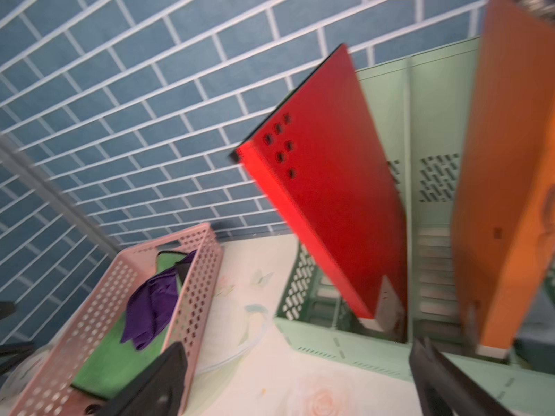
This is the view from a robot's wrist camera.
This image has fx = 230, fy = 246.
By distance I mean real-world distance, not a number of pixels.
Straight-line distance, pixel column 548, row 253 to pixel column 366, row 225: 0.157 m.
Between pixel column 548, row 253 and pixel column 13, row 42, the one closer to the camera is pixel column 548, row 253.
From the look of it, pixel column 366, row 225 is 0.271 m from the camera.
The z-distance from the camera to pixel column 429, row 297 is 0.332 m.
